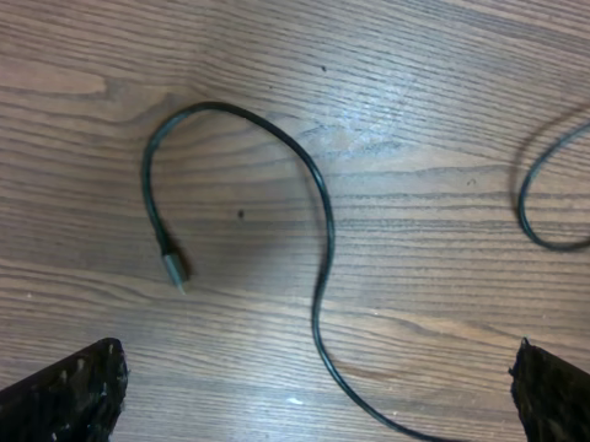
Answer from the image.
Say which is nearer to the lens: the point at (261, 360) or the point at (524, 381).
point at (524, 381)
How much is the distance from the point at (76, 103) to the point at (261, 360)? In millimeters, please. No need to be exact.
206
Give the depth of the point at (346, 420) relative to the camera. In millimeters, please. No need to be exact.
307
Given the point at (365, 356) and the point at (76, 103), return the one closer to the camera.
point at (76, 103)
